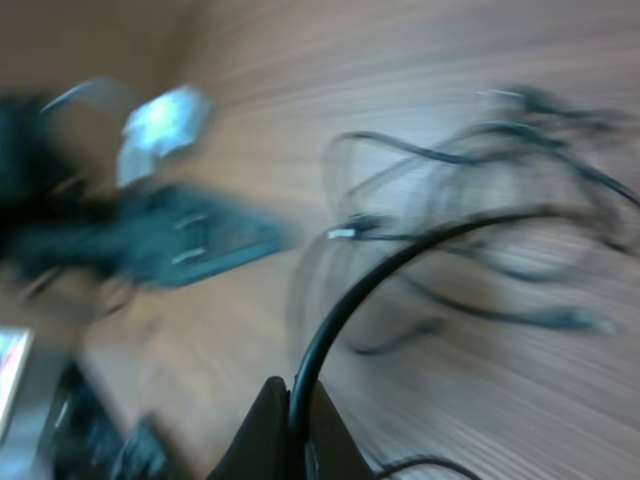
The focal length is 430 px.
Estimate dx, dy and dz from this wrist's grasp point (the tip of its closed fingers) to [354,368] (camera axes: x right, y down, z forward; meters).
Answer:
(0.035, 0.079, 0.290)

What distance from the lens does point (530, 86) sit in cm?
33.2

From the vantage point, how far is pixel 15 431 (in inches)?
79.74

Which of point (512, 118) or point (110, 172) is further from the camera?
point (110, 172)

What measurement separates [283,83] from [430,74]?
0.238 m

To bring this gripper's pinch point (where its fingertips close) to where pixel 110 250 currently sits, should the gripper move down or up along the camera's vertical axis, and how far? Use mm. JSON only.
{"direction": "up", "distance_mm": 28}

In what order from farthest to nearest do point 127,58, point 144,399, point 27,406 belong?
1. point 27,406
2. point 127,58
3. point 144,399

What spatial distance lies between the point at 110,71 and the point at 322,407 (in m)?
0.950

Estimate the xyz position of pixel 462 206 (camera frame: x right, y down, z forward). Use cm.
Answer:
(11.2, -2.7, 34.8)

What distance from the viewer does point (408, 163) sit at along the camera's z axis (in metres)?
0.395

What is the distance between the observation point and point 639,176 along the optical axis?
26.9cm

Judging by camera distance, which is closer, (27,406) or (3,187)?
(3,187)

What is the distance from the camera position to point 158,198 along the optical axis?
9.79 inches

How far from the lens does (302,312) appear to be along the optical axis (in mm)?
446

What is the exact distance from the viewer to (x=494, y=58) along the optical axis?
359 mm

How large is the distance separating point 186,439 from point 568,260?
48.6cm

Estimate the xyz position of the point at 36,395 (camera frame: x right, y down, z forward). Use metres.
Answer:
(-1.415, 0.776, 2.065)

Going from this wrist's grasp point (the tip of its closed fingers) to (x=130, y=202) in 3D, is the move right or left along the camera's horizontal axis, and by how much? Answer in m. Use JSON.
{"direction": "left", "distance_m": 0.109}

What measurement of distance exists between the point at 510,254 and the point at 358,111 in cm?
22.7

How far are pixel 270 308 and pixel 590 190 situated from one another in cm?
32.3

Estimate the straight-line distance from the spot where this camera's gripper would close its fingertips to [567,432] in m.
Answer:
0.241

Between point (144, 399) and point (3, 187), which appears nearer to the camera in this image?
point (3, 187)

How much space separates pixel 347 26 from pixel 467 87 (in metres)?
0.206

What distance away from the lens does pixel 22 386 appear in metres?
1.826

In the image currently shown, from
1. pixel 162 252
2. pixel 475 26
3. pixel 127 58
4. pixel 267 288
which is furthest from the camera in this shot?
pixel 127 58

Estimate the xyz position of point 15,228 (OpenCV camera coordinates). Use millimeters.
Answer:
(-195, -7, 263)

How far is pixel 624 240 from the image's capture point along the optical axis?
0.267 m
